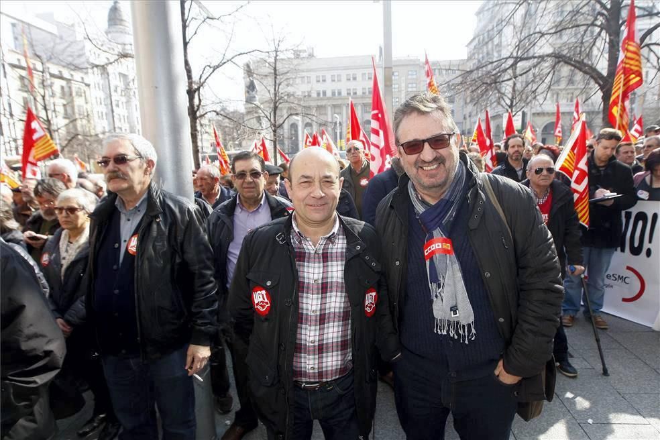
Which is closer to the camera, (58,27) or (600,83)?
(600,83)

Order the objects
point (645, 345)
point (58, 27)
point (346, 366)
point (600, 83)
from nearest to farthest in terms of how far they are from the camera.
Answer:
1. point (346, 366)
2. point (645, 345)
3. point (600, 83)
4. point (58, 27)

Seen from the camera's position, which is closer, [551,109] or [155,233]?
[155,233]

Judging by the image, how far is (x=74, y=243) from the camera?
2939mm

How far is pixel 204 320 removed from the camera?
7.80 feet

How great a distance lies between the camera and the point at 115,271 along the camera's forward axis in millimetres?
2348

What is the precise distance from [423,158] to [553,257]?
2.46 ft

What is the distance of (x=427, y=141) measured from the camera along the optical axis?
1.84 metres

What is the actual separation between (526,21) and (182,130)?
14.2m

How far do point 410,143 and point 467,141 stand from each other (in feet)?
113

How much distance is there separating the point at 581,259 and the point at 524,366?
7.71ft

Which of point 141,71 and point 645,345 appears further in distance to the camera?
point 645,345

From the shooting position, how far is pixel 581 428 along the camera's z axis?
116 inches

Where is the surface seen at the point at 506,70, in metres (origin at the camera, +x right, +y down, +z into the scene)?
(5.65, -4.81, 12.48)

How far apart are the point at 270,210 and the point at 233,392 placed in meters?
1.86

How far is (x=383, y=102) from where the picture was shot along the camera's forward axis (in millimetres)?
6191

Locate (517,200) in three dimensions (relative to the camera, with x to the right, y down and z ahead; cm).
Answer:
(87, -9, 181)

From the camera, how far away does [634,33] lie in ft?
18.5

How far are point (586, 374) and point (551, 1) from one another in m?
13.9

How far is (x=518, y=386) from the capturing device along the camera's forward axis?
6.35ft

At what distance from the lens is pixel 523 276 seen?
1812 mm

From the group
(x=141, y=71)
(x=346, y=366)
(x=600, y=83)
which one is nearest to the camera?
(x=346, y=366)

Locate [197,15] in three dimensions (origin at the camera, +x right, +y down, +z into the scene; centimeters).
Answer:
(-304, -471, 894)
